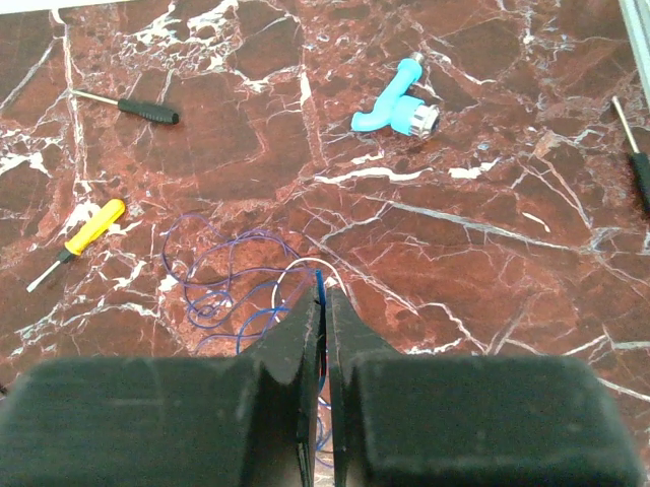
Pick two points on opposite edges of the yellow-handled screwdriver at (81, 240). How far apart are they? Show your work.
Real span ≈ 14.2 cm
Edges: (28, 291), (122, 201)
Apparent span = √((122 − 28)² + (291 − 201)²) = 130 px
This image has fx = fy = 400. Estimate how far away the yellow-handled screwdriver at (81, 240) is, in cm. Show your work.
Depth = focal length × real span ÷ apparent span = 400 × 14.2 ÷ 130 = 43.7 cm
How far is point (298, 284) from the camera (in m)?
0.408
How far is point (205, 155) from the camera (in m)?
0.451
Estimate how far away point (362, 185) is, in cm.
42.7
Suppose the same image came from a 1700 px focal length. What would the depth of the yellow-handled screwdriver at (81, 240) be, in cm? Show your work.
Depth = focal length × real span ÷ apparent span = 1700 × 14.2 ÷ 130 = 185.7 cm
